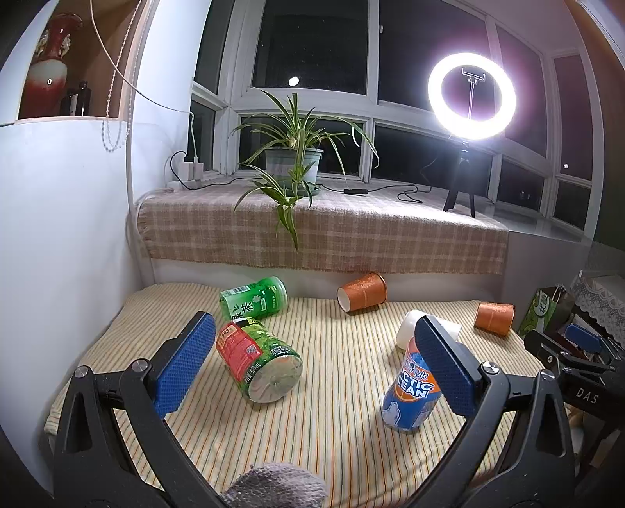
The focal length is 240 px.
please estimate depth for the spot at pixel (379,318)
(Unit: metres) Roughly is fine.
0.45 metres.

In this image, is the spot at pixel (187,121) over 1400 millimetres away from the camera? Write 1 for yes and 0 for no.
0

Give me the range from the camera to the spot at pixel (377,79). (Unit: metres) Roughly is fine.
0.98 metres.

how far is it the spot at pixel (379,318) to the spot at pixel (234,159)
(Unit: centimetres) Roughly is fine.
104 centimetres.

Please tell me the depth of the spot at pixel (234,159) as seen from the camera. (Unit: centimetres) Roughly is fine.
113 centimetres.

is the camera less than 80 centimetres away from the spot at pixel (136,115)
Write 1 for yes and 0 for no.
1

